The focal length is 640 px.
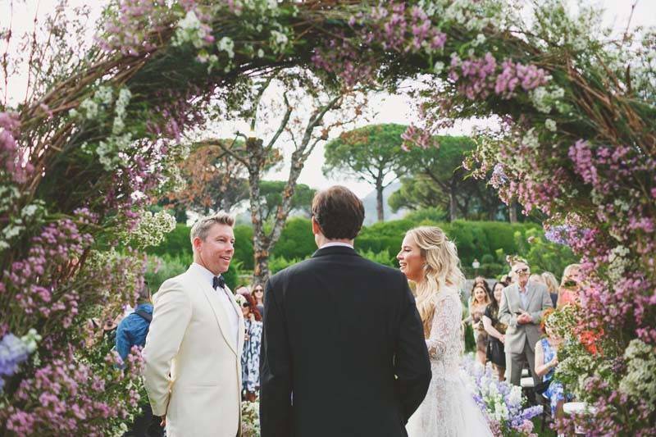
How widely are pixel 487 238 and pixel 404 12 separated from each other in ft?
107

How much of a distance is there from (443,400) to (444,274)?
79 cm

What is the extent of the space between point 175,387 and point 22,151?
1.52 meters

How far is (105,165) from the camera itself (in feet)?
8.70

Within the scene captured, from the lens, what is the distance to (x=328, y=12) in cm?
287

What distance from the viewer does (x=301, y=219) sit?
30562 millimetres

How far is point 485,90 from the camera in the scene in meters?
2.79

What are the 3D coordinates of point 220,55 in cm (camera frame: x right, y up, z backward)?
(-49, 74, -288)

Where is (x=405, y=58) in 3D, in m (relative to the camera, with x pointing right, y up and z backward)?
(0.37, 0.76, -3.04)

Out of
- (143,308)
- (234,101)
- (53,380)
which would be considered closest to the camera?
(53,380)

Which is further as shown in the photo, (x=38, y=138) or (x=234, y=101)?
(x=234, y=101)

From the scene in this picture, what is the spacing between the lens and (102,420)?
2.82m

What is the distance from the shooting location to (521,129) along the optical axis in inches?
116

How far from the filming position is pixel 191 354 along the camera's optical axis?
3498 mm

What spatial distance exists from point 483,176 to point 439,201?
52270 mm

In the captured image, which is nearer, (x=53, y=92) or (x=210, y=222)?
(x=53, y=92)

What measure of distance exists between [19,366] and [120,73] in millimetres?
1326

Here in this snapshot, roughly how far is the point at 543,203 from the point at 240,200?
5687cm

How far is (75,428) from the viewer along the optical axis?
2.62 metres

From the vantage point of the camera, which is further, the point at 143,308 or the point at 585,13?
the point at 143,308

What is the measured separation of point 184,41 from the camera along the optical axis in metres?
2.69

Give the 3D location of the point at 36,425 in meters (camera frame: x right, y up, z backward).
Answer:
(-1.17, -0.83, -2.56)

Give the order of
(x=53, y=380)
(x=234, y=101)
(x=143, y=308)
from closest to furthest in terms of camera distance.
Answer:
(x=53, y=380), (x=234, y=101), (x=143, y=308)
